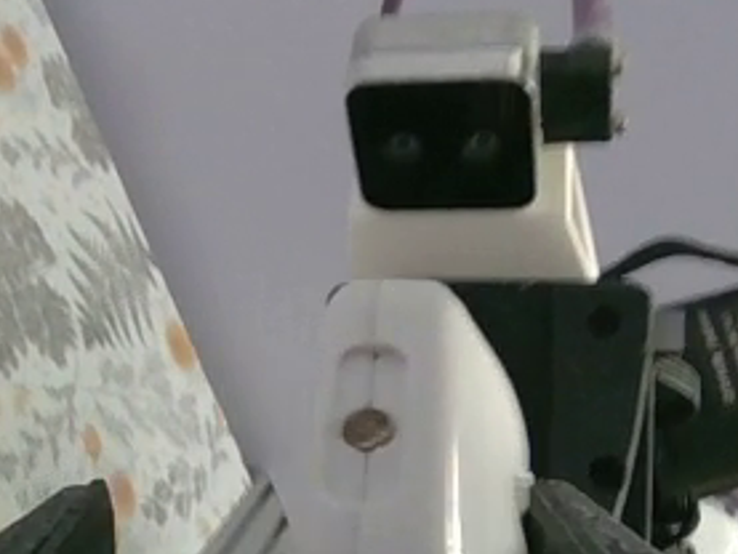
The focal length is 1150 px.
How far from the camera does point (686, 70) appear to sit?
2.612 feet

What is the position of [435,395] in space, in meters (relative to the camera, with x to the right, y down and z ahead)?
(0.007, 0.013, 0.125)

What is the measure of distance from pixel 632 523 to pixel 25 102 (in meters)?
0.61

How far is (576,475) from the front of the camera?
0.24m

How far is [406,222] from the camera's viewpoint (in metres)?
0.28

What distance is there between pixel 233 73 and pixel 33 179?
7.41 inches

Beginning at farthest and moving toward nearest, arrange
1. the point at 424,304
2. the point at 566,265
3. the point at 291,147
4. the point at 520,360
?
the point at 291,147 > the point at 566,265 > the point at 520,360 > the point at 424,304

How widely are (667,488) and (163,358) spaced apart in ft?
1.75

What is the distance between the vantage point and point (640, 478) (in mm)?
250

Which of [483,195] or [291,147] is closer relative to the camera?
[483,195]

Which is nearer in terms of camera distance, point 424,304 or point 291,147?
point 424,304

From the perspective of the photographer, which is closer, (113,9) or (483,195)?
(483,195)

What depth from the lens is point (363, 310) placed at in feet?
0.43

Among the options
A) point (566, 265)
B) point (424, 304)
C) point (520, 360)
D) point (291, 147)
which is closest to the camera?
point (424, 304)

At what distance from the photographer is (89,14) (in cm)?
86.1

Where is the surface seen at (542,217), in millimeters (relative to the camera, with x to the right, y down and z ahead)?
(41, -14, 276)

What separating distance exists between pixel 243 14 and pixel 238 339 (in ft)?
0.80

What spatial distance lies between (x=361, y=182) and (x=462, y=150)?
0.03 metres

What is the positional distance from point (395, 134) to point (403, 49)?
0.02 metres

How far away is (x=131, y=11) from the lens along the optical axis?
855 millimetres

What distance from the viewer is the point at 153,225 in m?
0.89

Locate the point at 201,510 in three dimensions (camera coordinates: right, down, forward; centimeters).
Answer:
(-11.7, 16.3, 78.6)

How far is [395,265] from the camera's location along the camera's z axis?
0.935 feet
